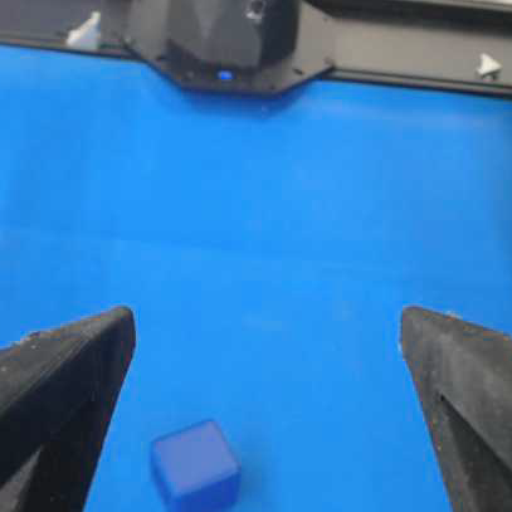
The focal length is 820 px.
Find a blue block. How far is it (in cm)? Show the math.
Position in the image: (195, 471)
Endpoints: (158, 489), (235, 455)
Span in the image = sqrt((235 - 158)**2 + (489 - 455)**2) = 84 px
True span ~ 4.7 cm
Depth = focal length * true span / span in the image = 820 * 4.7 / 84 = 45.9 cm
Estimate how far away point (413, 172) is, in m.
0.706
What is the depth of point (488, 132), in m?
0.757
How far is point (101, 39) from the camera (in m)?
0.782
